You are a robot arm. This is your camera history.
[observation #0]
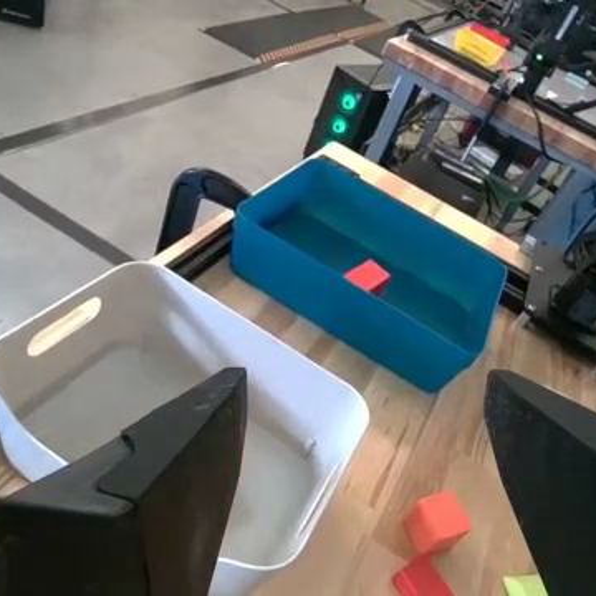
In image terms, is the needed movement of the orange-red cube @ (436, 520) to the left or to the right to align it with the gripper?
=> left
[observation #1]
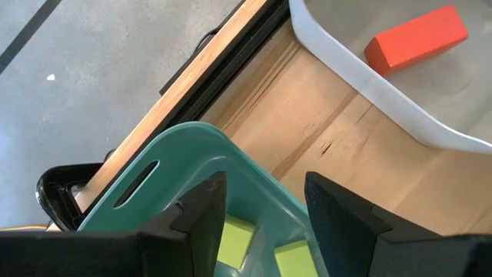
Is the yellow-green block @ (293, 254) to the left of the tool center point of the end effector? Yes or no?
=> No
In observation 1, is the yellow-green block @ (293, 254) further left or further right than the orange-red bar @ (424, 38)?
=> left
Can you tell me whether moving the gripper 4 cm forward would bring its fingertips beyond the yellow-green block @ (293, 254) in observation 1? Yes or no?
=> No
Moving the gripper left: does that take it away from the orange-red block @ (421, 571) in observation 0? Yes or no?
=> Yes
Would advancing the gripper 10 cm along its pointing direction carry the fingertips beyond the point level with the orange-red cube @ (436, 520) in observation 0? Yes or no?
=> No
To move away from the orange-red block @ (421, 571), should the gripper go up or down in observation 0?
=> up
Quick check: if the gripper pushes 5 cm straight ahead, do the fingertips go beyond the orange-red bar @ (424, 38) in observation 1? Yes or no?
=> No
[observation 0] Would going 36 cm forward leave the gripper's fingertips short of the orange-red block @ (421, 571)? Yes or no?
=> No
